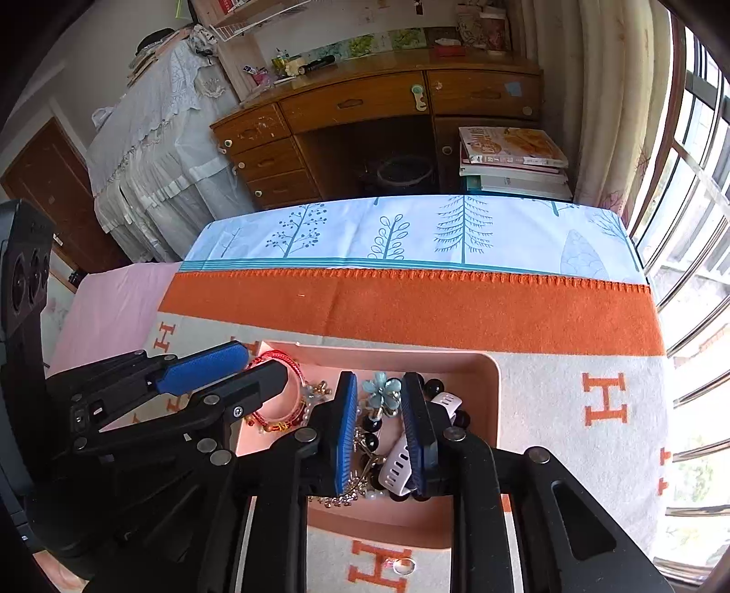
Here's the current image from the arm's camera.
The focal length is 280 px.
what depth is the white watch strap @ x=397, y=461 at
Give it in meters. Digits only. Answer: 0.135
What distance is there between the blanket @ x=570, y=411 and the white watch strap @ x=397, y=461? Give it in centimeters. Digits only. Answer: 14.6
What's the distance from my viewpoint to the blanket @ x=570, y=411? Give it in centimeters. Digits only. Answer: 17.1
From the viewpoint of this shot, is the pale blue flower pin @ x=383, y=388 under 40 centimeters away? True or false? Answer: True
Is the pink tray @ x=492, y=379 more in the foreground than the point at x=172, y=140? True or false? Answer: True
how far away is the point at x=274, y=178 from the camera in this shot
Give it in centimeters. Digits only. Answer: 102.8
